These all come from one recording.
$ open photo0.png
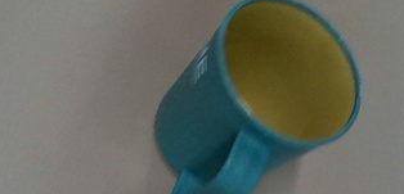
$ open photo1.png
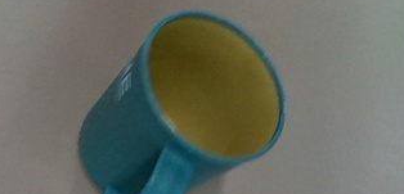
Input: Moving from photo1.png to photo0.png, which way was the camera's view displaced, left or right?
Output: left
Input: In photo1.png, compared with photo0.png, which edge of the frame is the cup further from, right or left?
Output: right
